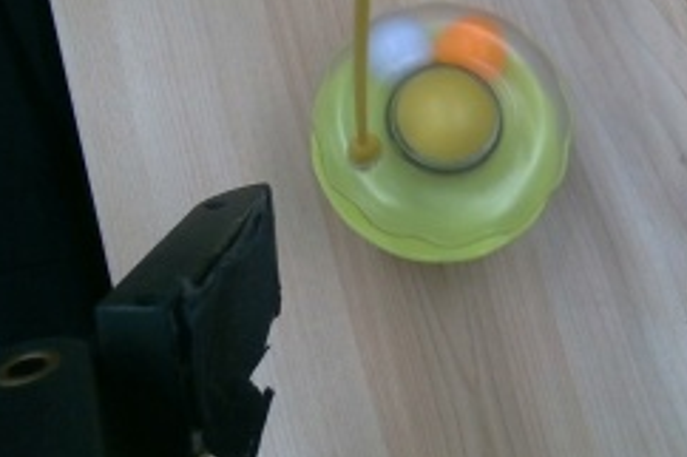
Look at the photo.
[INFO] estimated width of the orange ball near [469, 43]: 0.02 m
[INFO] the white ball near [398, 41] width estimate: 0.02 m
[INFO] the orange ball near [469, 43] observed depth: 0.20 m
[INFO] the white ball near [398, 41] distance from viewpoint: 0.20 m
